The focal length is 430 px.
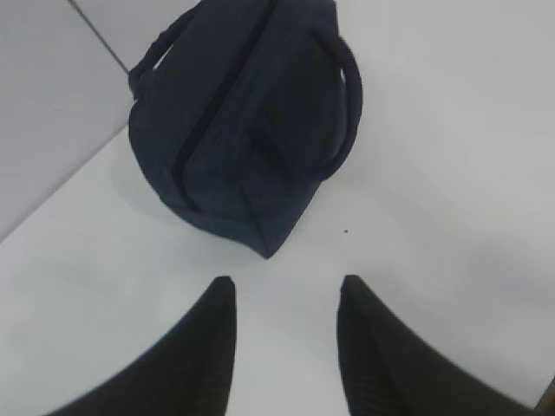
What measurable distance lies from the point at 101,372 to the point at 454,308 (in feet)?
1.15

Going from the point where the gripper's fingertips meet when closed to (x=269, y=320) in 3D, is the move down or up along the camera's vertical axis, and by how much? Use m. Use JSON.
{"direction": "down", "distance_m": 0.091}

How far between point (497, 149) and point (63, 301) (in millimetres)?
517

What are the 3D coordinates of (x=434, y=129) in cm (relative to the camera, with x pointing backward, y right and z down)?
(-51.1, 18.6, -7.7)

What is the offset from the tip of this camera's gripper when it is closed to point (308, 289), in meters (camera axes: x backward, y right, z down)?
(-0.316, 0.029, 0.063)

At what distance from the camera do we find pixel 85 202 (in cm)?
57.1

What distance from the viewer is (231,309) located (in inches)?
4.24

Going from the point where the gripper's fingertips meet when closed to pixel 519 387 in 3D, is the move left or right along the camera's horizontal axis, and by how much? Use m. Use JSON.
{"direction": "right", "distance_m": 0.195}

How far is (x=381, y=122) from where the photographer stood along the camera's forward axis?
0.53 metres

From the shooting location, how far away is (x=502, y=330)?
37.7 centimetres

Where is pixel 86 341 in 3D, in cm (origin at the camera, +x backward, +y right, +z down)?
(-45.7, -20.3, 15.7)

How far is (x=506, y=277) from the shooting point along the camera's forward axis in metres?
0.40

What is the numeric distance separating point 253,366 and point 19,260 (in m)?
0.34

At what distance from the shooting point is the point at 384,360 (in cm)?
7.6

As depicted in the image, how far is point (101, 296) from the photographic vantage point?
485 mm

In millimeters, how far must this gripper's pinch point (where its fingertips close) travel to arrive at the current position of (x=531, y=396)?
328

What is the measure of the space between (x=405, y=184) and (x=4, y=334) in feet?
1.58

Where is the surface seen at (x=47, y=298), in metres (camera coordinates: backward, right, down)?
(-0.499, -0.267, 0.121)

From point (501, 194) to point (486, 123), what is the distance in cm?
9.7

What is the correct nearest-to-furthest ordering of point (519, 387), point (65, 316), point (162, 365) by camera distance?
point (162, 365) < point (519, 387) < point (65, 316)

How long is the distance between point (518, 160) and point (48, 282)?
0.55m

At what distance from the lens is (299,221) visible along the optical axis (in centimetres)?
48.2

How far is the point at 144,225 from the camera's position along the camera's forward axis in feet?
1.73

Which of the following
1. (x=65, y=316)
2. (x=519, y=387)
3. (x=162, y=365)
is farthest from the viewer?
(x=65, y=316)

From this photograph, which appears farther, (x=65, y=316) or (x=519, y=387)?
(x=65, y=316)
